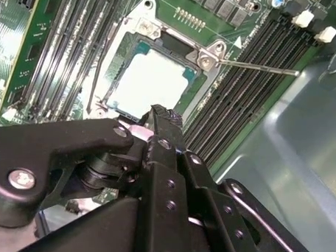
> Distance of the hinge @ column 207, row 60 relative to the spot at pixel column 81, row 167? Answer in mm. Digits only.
131
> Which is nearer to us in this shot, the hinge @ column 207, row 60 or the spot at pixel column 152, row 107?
spot at pixel column 152, row 107
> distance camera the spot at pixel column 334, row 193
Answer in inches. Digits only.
6.3
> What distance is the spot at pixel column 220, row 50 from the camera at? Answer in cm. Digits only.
20.7
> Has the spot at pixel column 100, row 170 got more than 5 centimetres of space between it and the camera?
Yep.
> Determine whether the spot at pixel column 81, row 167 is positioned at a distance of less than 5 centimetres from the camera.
Nope.
